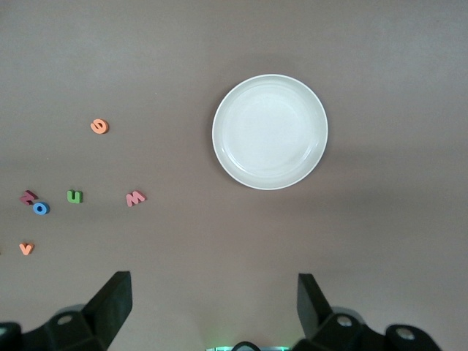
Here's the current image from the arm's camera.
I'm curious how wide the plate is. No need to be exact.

20 centimetres

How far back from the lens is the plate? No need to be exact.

50 centimetres

